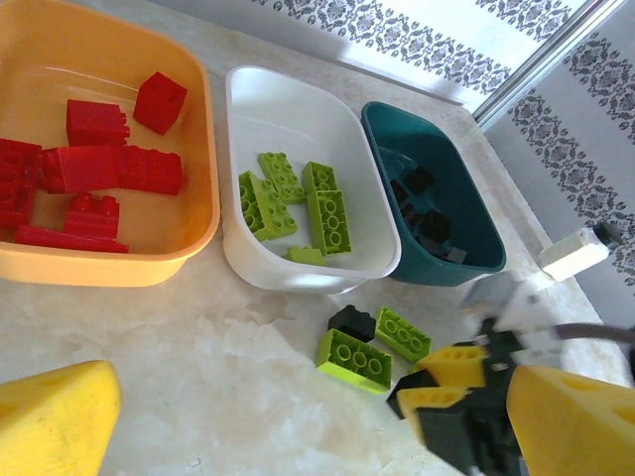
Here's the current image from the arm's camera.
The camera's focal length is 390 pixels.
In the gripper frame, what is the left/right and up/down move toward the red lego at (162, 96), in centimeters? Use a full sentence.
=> The gripper should go 13.7 centimeters to the left and 3.6 centimeters up.
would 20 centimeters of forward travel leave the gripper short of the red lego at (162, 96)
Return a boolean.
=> true
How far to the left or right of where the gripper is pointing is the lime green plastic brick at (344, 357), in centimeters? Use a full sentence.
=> The TCP must translate sideways to align with the lime green plastic brick at (344, 357), by 2.6 centimeters to the right.
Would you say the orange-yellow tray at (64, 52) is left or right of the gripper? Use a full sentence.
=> To grasp the orange-yellow tray at (64, 52), the jaws have to slide left.
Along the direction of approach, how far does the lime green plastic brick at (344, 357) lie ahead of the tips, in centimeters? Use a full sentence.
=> Looking down the gripper's axis, the fingertips are behind the lime green plastic brick at (344, 357) by 18.2 centimeters.
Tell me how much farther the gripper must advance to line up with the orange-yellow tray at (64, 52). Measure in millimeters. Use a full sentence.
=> Depth-wise, along the approach, the orange-yellow tray at (64, 52) lies in front of the fingers by 312 millimeters.
